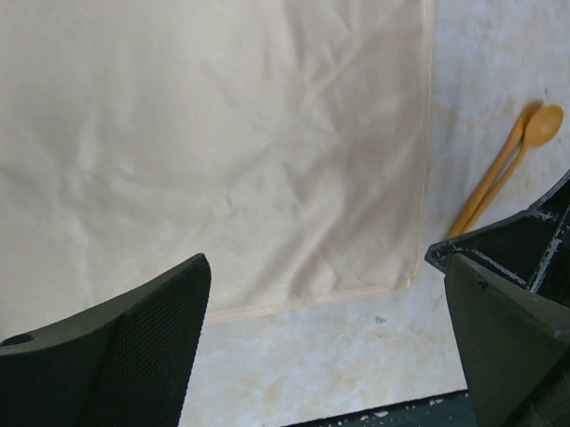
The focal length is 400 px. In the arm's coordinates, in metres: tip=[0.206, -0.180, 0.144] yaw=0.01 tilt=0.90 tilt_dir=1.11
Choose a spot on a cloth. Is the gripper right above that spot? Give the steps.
Cloth: at (165, 124)
Where the gripper would land: (227, 224)
Gap right in the image ≈ -0.036 m
Gap up in the image ≈ 0.061 m
Image right, in the arm's axes = (cos(yaw), sin(yaw)) = (cos(0.01), sin(0.01)) = (1.000, 0.010)
Image up, in the arm's axes = (-sin(yaw), cos(yaw)) = (-0.010, 1.000)
Move = gap right × image right + gap up × image up = -0.036 × (1.000, 0.010) + 0.061 × (-0.010, 1.000) = (-0.037, 0.061) m
New position = tip + move = (0.206, -0.180) + (-0.037, 0.061) = (0.169, -0.119) m
Distance to move = √((-0.037)² + 0.061²) = 0.071 m
Lined up (within 0.02 m)? 0.071 ≥ 0.02, so no
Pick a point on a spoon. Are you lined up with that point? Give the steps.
Spoon: at (544, 123)
Where the gripper would land: (227, 224)
Gap right in the image ≈ 0.304 m
Gap up in the image ≈ 0.083 m
Image right, in the arm's axes = (cos(yaw), sin(yaw)) = (cos(0.01), sin(0.01)) = (1.000, 0.010)
Image up, in the arm's axes = (-sin(yaw), cos(yaw)) = (-0.010, 1.000)
Move = gap right × image right + gap up × image up = 0.304 × (1.000, 0.010) + 0.083 × (-0.010, 1.000) = (0.303, 0.086) m
New position = tip + move = (0.206, -0.180) + (0.303, 0.086) = (0.509, -0.094) m
Distance to move = √(0.303² + 0.086²) = 0.315 m
Lined up (within 0.02 m)? 0.315 ≥ 0.02, so no
